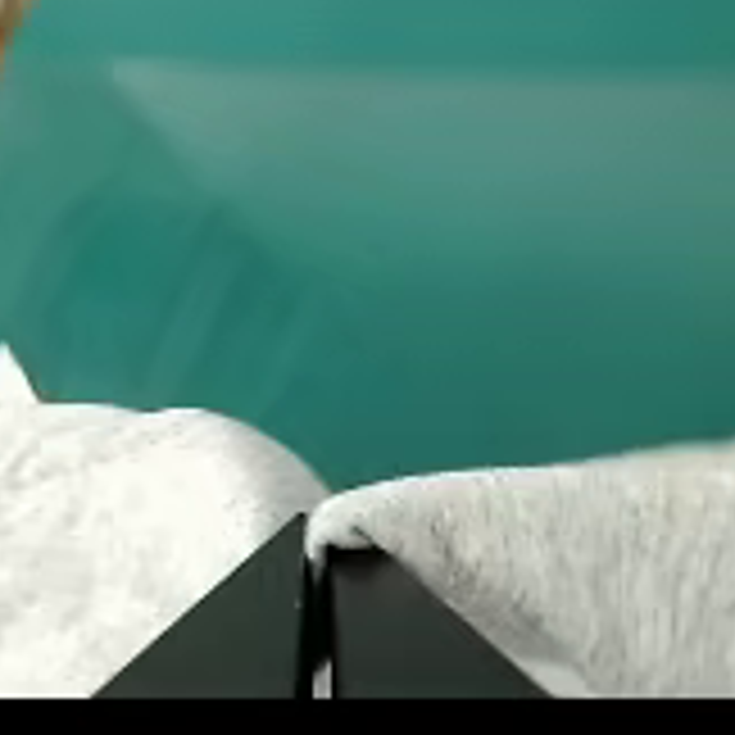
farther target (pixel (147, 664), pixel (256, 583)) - Pixel (256, 583).
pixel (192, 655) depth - 4.5 in.
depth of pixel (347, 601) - 5.2 in.
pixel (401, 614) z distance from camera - 4.9 in.
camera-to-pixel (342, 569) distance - 5.6 in.
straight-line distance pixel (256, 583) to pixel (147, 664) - 1.0 in.
